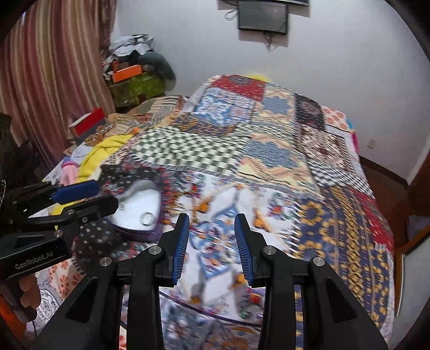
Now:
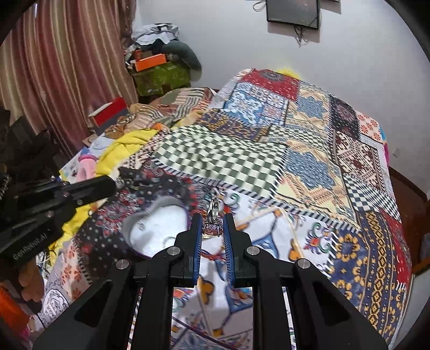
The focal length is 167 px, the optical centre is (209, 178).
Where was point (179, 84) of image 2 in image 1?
[154, 94]
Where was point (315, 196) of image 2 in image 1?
[275, 173]
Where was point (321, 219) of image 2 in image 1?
[281, 190]
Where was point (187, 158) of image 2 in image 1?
[160, 152]
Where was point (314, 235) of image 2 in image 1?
[276, 204]
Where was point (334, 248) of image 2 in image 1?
[298, 214]
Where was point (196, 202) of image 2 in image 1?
[169, 186]
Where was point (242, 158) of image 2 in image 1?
[207, 147]
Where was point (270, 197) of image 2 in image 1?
[231, 175]
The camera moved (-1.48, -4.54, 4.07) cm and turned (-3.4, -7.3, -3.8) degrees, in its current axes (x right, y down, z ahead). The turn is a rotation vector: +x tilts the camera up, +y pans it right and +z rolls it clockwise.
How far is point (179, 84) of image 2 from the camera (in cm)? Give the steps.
Same point in image 1: (154, 94)
Lens distortion: too large to triangulate
Depth by eye ~ 148.1 cm
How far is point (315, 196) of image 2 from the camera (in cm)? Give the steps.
Same point in image 1: (275, 173)
Lens distortion: too large to triangulate
Depth by eye ~ 23.1 cm
